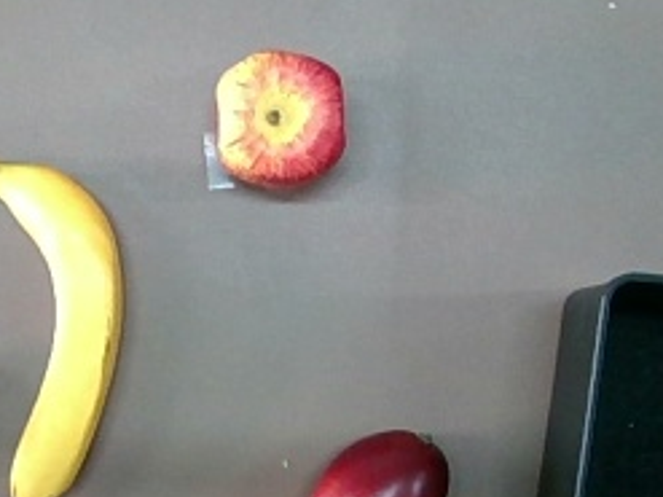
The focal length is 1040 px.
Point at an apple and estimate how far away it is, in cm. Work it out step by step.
Pixel: (277, 100)
Edge pixels: (280, 52), (280, 189)
Size in pixels = 189 − 52 = 137 px
Real size ≈ 6.4 cm
Depth = focal length × real size ÷ size in pixels = 1040 × 6.4 ÷ 137 = 48.6 cm
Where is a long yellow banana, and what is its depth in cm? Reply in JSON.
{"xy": [68, 227], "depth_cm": 53.7}
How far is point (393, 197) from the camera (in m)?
0.557
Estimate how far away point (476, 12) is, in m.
0.545
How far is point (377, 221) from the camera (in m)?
0.559
